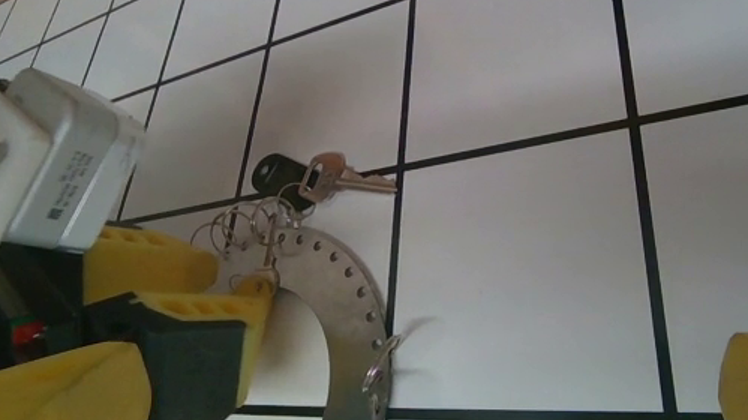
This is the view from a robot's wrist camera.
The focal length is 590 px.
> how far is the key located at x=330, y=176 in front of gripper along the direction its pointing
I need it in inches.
6.9
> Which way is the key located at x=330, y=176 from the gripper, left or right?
left
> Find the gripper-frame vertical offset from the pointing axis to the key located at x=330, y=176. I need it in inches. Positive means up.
-2.5
